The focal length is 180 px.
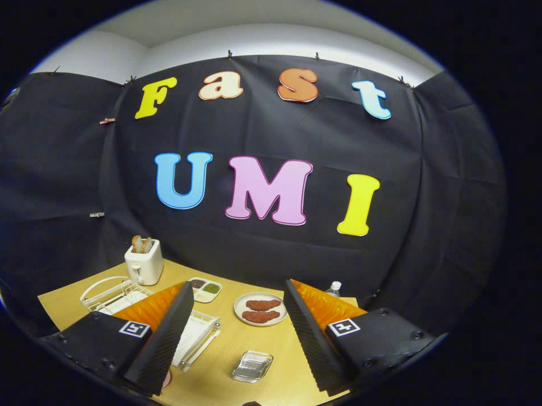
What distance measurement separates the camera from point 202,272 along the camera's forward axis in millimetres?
758

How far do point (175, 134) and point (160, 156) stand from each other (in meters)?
0.154

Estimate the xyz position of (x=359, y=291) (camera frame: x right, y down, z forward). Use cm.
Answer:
(51.1, 53.9, 81.9)

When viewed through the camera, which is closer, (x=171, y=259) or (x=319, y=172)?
(x=319, y=172)

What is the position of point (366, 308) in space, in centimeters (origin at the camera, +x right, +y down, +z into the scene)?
(63.5, 72.8, 85.4)

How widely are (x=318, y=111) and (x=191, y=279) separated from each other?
3.333 ft

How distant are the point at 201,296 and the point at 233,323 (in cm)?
17.8

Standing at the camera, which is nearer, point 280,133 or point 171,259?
point 280,133

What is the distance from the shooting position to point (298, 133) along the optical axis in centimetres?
74.6

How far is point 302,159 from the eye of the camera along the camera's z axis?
760 millimetres

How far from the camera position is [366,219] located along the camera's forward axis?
2.554 feet

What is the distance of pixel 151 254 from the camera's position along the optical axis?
587 mm

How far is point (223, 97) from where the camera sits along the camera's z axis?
742 millimetres

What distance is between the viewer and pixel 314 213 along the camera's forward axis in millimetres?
785

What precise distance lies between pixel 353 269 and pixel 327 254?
7.59 inches

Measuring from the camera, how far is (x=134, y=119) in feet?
2.596
